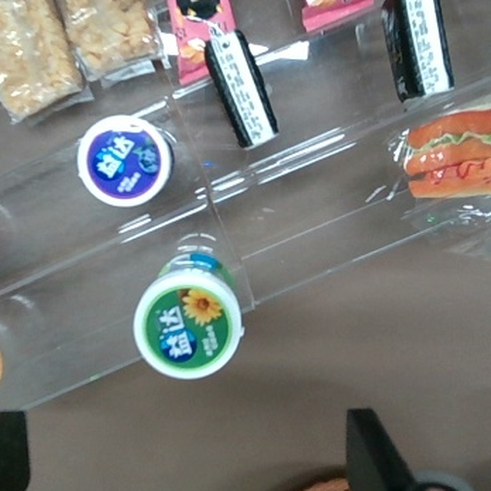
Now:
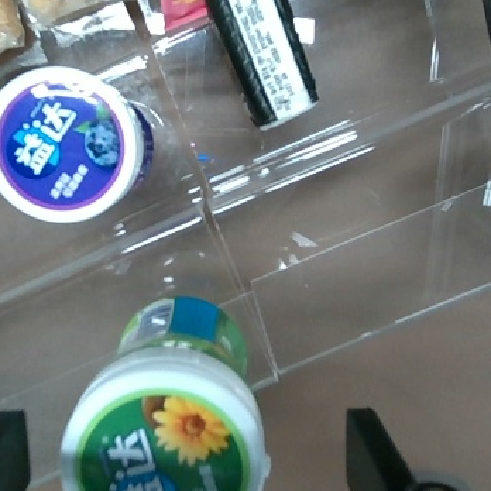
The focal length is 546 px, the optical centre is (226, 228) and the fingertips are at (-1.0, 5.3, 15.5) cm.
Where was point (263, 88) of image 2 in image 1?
[244, 125]
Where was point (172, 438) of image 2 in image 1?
[192, 310]
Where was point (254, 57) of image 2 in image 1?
[238, 106]
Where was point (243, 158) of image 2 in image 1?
[235, 166]
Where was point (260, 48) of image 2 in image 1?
[242, 101]
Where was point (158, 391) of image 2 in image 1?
[185, 286]
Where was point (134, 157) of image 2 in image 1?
[167, 167]
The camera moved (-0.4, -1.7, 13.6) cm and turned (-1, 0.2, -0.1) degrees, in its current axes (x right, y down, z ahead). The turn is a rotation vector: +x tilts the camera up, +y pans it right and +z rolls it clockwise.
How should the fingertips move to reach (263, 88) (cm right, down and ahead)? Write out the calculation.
Match in image 1: (244, 125)
Lens distortion: small
Without the rotation = (244, 125) rotated by (1, -0.2, 0.1) degrees = (242, 115)
Parallax in y = 115 - 88 = 27 px
Pixels from centre = 115 - 228 = -113 px
Depth = (focal length × move down - pixels from centre × move ahead) / parallax = (546 × (-1.7) - (-113) × 13.6) / 27 = (-928.2 - (-1536.8)) / 27 = 608.6 / 27 = 22.5 cm
Right of the camera = (x - centre x) × depth / focal length = (263 - 226) × 22.5 / 546 = 1.5 cm
Down from the camera = (y - centre y) × depth / focal length = (88 - 228) × 22.5 / 546 = -5.8 cm
From the fingertips = (right, down, depth) - fingertips = (1.5, -5.8, 22.5) - (-1.0, 5.3, 15.5) = (2.5, -11.1, 7.0) cm
Would closing now pinch that exact spot? no
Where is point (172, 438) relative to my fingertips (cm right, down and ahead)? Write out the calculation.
Match in image 1: (192, 310)
Lens distortion: small
Without the rotation = (192, 310) rotated by (1, -0.2, 0.1) degrees = (190, 300)
Parallax in y = 300 - 438 = -138 px
Pixels from centre = 300 - 228 = 72 px
Depth = (focal length × move down - pixels from centre × move ahead) / parallax = (546 × (-1.7) - 72 × 13.6) / (-138) = (-928.2 - 979.2) / (-138) = -1907.4 / (-138) = 13.8 cm
Right of the camera = (x - centre x) × depth / focal length = (172 - 226) × 13.8 / 546 = -1.4 cm
Down from the camera = (y - centre y) × depth / focal length = (438 - 228) × 13.8 / 546 = 5.3 cm
From the fingertips = (right, down, depth) - fingertips = (-1.4, 5.3, 13.8) - (-1.0, 5.3, 15.5) = (-0.4, 0.0, -1.7) cm
Would closing now pinch that exact spot? yes
